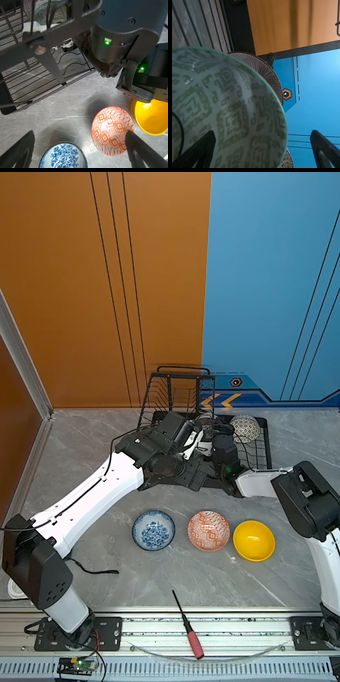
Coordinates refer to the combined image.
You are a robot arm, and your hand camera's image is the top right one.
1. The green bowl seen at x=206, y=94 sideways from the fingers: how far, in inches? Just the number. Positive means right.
-2.5
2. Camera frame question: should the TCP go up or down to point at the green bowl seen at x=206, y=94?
up
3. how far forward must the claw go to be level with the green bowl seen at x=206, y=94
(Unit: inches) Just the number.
1.0
